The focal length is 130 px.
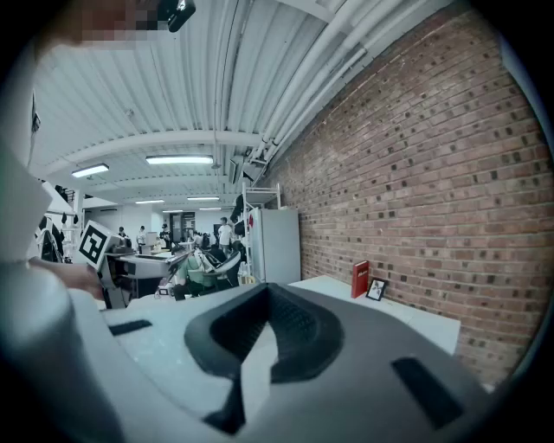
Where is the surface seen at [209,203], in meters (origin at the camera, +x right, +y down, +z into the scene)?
(-2.077, -0.586, 3.960)

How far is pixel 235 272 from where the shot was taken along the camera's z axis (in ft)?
6.051

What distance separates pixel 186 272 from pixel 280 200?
5.672ft

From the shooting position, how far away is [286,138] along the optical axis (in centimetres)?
155.9

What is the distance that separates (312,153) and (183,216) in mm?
4175

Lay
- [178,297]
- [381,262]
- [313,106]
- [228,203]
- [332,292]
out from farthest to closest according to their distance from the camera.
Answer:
[228,203] > [178,297] > [313,106] > [332,292] > [381,262]

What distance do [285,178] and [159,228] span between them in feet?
14.258

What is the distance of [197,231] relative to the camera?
12.725ft

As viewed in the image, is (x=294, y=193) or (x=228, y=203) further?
(x=228, y=203)

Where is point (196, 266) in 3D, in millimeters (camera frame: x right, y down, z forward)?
(-1023, 584, 1541)

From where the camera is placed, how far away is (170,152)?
6.604 ft

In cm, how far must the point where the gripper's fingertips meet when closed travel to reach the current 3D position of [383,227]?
98.4

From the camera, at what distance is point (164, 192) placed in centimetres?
356.9

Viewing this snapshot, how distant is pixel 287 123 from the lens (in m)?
1.314

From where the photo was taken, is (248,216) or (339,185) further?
(248,216)

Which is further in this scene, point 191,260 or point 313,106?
point 191,260

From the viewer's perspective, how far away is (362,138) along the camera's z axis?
80.1cm

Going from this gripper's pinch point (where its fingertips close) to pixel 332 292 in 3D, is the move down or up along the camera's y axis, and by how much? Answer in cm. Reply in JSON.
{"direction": "down", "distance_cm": 50.9}

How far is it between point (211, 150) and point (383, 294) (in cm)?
314.5

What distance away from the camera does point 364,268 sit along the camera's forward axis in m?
0.811

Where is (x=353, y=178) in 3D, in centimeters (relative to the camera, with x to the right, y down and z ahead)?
(64.8, -35.1, 93.8)

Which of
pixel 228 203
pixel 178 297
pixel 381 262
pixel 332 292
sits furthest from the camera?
pixel 228 203

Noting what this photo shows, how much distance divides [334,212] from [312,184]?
1.503ft

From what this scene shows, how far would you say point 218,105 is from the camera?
1252mm

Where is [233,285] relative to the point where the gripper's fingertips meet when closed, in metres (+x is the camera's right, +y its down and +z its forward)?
(-0.597, 0.898, 1.710)

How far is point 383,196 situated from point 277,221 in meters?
1.077

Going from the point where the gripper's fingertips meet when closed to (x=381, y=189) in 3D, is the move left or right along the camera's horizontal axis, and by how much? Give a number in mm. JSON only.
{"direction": "right", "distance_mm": 742}
